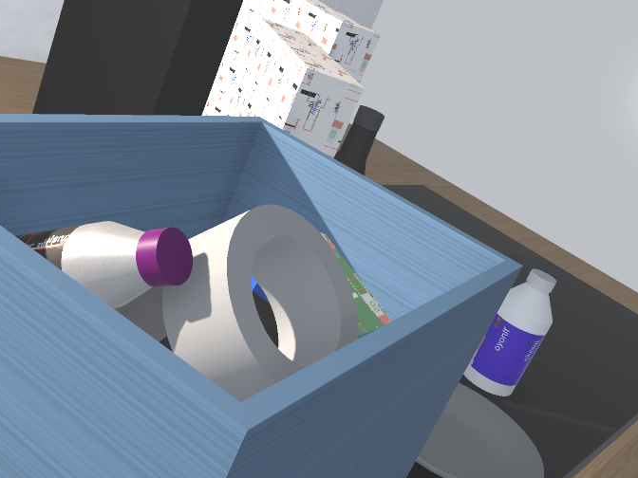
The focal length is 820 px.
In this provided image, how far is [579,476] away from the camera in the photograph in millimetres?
2517

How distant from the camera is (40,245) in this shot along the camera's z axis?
434mm

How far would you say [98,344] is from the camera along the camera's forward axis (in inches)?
12.44

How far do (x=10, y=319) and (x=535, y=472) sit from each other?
1.864 feet

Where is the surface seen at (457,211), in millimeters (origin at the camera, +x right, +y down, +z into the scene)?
(272, -53, 1613)

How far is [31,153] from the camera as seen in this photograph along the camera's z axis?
1.608 feet

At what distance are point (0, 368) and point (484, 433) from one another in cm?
58.0

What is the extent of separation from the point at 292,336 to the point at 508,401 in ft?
1.656

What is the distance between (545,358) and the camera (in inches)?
42.89

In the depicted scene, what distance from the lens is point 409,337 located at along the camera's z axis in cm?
42.4

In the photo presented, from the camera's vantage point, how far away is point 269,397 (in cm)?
31.2

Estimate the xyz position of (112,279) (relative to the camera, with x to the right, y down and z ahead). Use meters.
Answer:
(-0.105, 0.021, 0.414)

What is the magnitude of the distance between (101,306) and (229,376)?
111 millimetres

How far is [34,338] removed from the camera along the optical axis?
1.091 ft

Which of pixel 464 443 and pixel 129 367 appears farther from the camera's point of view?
pixel 464 443

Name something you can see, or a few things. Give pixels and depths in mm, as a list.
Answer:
- bottle [513,336]: 902 mm
